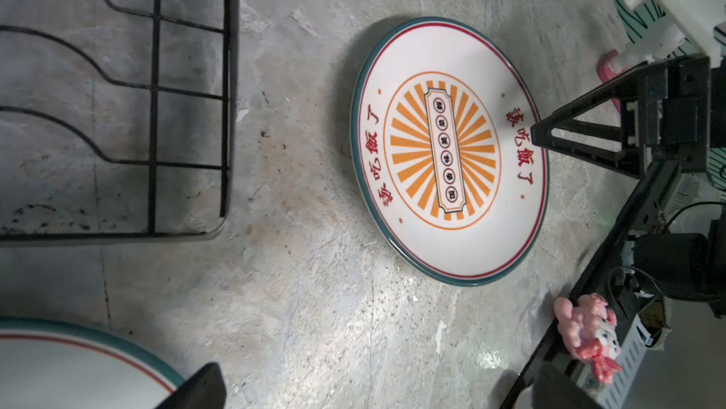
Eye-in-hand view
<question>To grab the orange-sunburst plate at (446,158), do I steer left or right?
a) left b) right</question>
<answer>b)</answer>
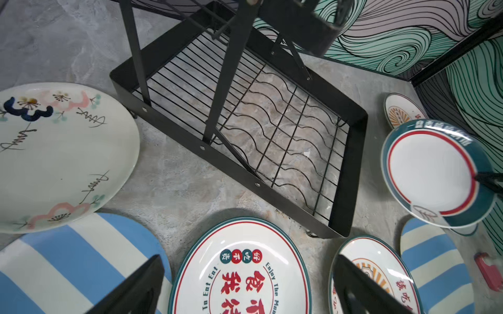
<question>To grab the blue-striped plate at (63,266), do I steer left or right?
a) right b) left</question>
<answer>b)</answer>
